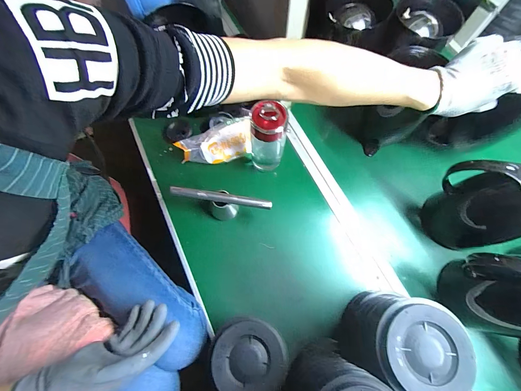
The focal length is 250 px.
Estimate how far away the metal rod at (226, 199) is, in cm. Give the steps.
Edges: (169, 190), (272, 205)
Actual size ≈ 20.3 cm
Size in pixels = √((272 - 169)² + (205 - 190)²) = 104 px
Distance = focal length · actual size / size in pixels = 250 · 20.3 / 104 = 48.8 cm
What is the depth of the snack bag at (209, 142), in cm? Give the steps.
Edges: (182, 162), (250, 134)
Actual size ≈ 16.4 cm
Size in pixels = √((250 - 182)² + (162 - 134)²) = 74 px
Distance = focal length · actual size / size in pixels = 250 · 16.4 / 74 = 55.4 cm
